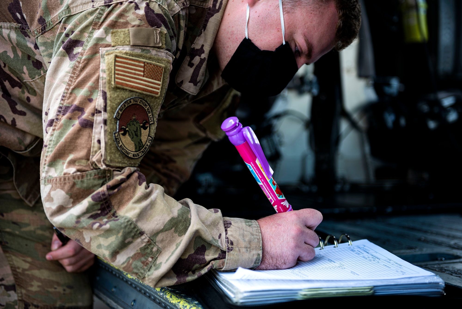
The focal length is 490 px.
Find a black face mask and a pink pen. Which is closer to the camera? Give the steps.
Black face mask: pixel (260, 70), depth ≈ 75.6 cm
Pink pen: pixel (255, 161), depth ≈ 67.8 cm
Compare the depths: 67.8 < 75.6
Answer: pink pen
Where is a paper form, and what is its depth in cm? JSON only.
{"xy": [341, 265], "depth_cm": 61.5}
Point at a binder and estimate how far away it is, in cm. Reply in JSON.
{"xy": [330, 276], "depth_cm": 57.0}
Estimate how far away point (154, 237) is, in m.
0.573
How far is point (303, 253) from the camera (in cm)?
61.8
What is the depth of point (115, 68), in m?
0.576
